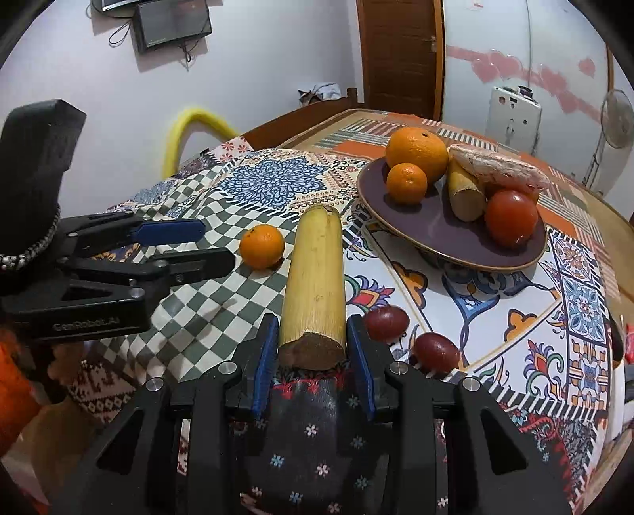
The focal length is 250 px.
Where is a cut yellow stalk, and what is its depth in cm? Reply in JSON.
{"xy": [313, 310], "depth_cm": 11.4}
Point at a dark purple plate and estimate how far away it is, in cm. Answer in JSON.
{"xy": [430, 224], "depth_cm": 19.0}
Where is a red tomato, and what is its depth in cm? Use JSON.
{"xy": [511, 215], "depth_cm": 13.8}
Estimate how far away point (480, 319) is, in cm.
13.3
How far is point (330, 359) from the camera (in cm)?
11.6
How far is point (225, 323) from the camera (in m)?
0.16
